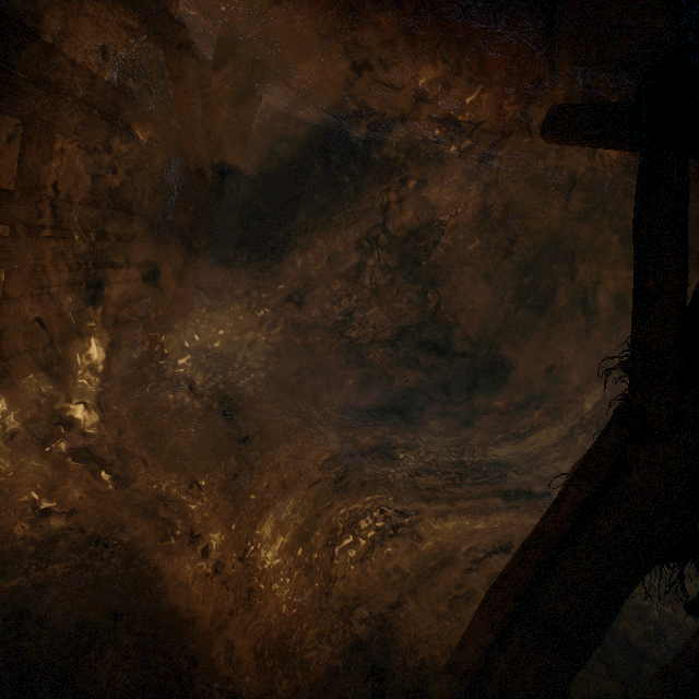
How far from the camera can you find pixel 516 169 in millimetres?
4395

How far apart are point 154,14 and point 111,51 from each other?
2.32 ft

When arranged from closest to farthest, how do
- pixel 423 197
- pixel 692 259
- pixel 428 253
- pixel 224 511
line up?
pixel 224 511
pixel 692 259
pixel 423 197
pixel 428 253

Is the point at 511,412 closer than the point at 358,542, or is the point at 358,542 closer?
the point at 358,542

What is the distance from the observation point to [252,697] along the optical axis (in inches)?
92.8

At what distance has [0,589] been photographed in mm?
2398

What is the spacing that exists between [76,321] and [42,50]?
8.36 feet

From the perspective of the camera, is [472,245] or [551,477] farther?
[551,477]

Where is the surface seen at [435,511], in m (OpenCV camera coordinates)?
(1.24, 2.35, 5.05)

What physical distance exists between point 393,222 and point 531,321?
3012 millimetres

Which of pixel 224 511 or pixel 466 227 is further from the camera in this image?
pixel 466 227

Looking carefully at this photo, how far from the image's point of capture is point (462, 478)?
595 cm

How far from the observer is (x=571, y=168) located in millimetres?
3938

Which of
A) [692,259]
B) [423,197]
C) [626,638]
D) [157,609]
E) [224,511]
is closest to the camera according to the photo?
[157,609]

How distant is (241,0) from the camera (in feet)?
10.7

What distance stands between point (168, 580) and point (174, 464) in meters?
1.19

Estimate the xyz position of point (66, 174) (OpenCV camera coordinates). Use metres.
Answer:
(-2.64, -1.63, 3.25)

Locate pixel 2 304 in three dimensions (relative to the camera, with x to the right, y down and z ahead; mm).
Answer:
(-2618, -342, 2639)

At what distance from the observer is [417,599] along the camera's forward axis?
139 inches

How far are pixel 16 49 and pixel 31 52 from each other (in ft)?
0.31

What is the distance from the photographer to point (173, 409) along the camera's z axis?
15.4ft

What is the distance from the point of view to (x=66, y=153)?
3146 millimetres

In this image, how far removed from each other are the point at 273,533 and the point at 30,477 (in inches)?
88.4
